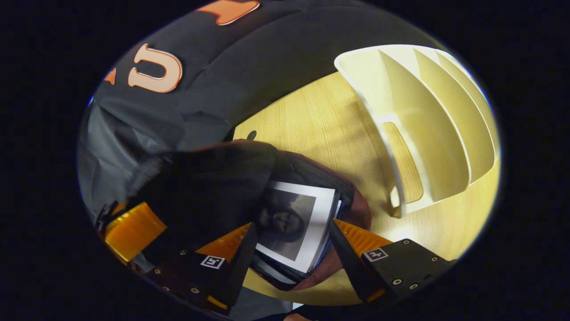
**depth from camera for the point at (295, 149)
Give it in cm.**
36.8

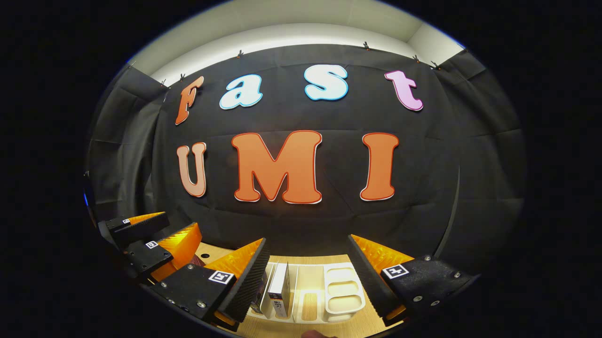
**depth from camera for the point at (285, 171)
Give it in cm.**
18.6

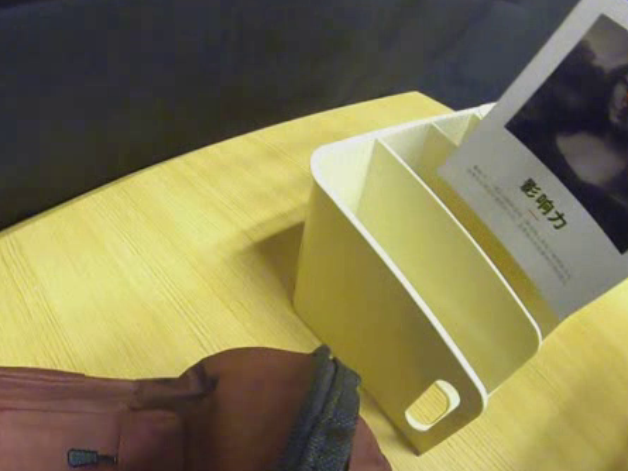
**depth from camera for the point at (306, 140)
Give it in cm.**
68.4

